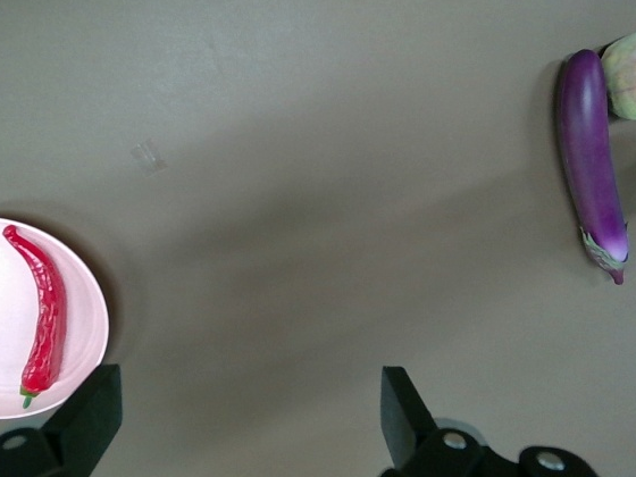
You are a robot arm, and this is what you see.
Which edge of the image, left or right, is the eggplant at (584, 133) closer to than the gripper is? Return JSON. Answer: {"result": "right"}
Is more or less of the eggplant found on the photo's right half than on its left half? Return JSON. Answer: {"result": "more"}
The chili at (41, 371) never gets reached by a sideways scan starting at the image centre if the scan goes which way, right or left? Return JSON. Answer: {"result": "right"}
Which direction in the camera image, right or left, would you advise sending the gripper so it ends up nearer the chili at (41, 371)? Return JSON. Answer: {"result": "left"}
